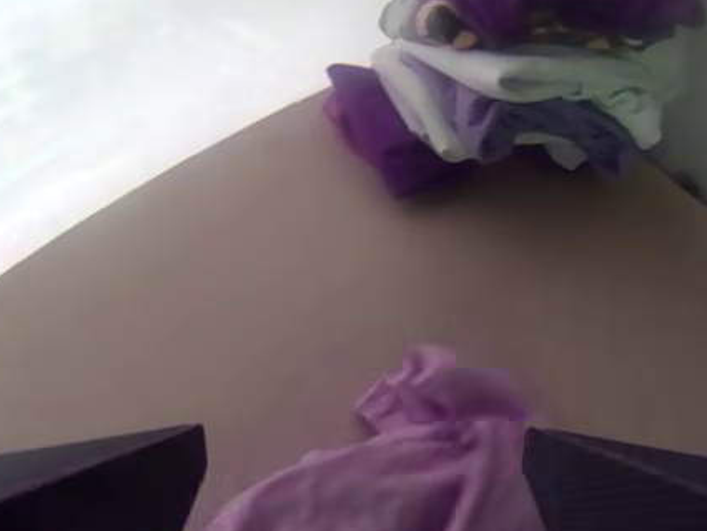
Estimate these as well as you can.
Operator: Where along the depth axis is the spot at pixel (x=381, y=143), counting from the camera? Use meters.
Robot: The spot at pixel (x=381, y=143) sits about 0.502 meters away.
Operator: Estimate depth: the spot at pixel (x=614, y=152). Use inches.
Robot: 19.4 inches.
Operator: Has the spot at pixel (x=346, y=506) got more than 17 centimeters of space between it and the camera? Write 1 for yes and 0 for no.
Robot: 1
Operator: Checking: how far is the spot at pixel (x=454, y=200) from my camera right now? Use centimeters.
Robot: The spot at pixel (x=454, y=200) sits about 52.6 centimeters away.
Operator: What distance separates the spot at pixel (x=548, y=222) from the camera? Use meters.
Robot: The camera is 0.521 meters from the spot at pixel (x=548, y=222).
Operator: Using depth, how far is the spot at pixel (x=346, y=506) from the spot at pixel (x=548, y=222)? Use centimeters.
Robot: Approximately 34.3 centimeters.
